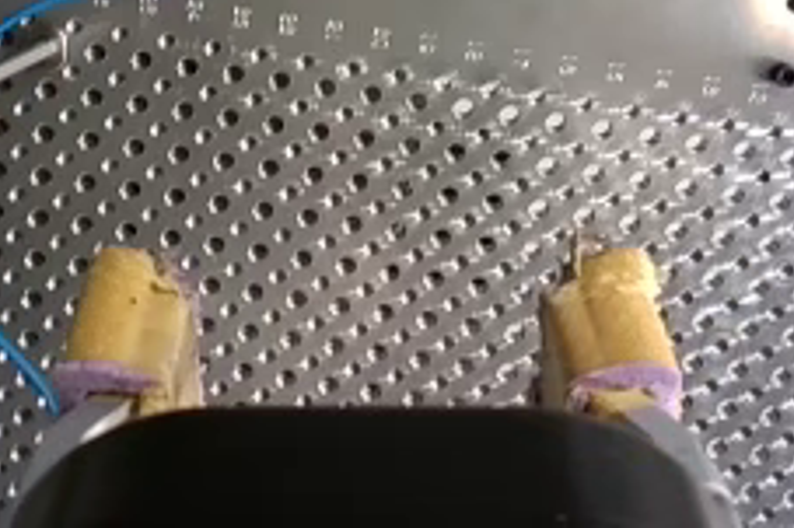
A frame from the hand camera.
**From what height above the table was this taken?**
17.3 inches

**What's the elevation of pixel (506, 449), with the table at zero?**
14.3 inches

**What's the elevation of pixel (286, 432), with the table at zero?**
14.2 inches

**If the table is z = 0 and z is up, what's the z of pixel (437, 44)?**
0.0 inches

